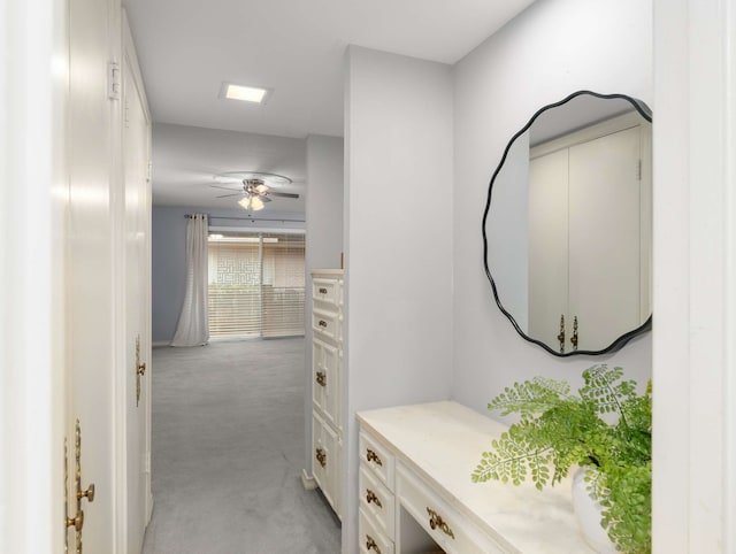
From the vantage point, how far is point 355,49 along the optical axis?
6.55 feet

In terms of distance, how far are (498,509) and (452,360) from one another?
988mm

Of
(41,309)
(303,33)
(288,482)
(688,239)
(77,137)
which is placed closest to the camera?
(41,309)

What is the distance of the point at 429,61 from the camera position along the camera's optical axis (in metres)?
2.12

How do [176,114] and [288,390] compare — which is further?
[288,390]

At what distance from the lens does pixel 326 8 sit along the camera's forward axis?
1.71 meters

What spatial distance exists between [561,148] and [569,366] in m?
0.77

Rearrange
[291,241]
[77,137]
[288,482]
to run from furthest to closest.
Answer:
[291,241], [288,482], [77,137]

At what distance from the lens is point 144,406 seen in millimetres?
2447

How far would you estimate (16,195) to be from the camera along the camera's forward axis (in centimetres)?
35

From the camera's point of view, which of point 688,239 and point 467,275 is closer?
point 688,239

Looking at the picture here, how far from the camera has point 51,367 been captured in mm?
388

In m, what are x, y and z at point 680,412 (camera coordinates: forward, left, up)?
(0.66, -0.46, -0.20)

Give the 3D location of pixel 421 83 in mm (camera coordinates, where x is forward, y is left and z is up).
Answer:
(2111, -255, 924)

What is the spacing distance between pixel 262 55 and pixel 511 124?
119 cm

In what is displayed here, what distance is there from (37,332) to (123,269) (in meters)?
1.38

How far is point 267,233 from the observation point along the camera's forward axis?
9000 millimetres

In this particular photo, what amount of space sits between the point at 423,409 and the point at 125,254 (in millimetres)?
1403

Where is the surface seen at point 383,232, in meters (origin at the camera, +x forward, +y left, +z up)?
(2.03, -0.07, 0.20)

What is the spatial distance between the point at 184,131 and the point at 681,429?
3688 millimetres

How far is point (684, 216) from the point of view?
25.8 inches

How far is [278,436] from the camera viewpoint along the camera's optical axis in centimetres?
392
